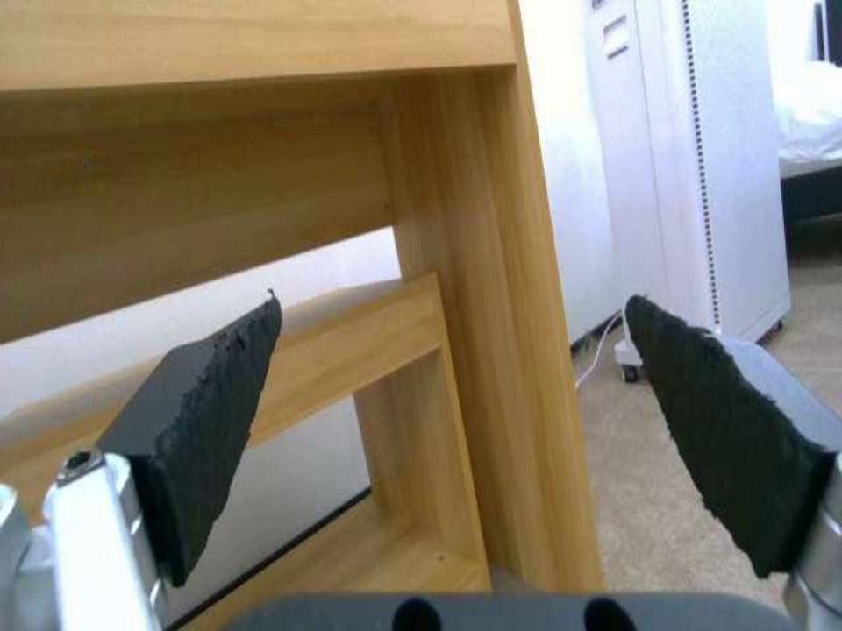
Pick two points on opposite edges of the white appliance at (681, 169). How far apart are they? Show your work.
Physical span ≈ 50.4 cm
Edges: (606, 177), (777, 159)
Span in pixels = √((777 - 606)² + (177 - 159)²) = 172 px
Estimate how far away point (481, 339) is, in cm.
71.8
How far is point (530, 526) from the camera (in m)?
0.74
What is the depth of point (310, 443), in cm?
112.2
